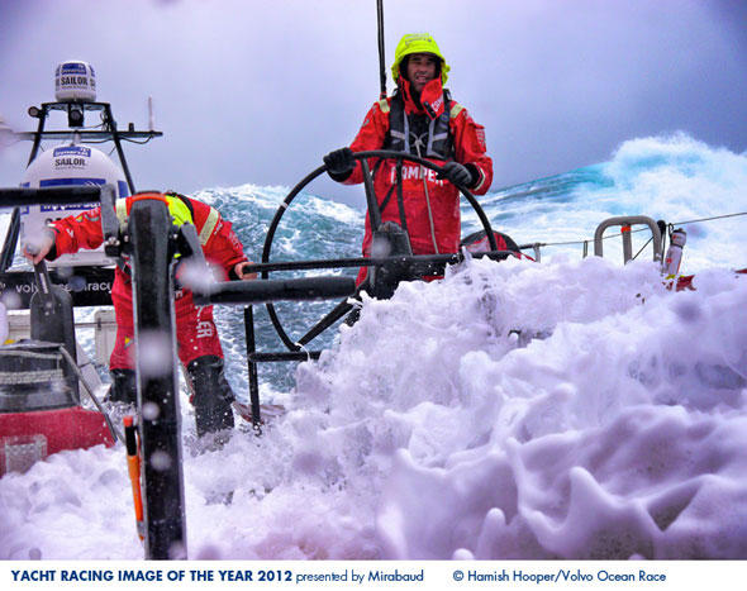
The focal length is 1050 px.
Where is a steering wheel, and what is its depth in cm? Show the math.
Location: (375, 225)
Edges: (269, 311), (431, 162)
Span in the image = sqrt((431 - 269)^2 + (311 - 162)^2) = 220 px
True span ≈ 95.3 cm
Depth = focal length * true span / span in the image = 1050 * 95.3 / 220 = 454.8 cm
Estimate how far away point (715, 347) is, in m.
2.992
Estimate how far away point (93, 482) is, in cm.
334.8
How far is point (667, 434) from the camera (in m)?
2.839
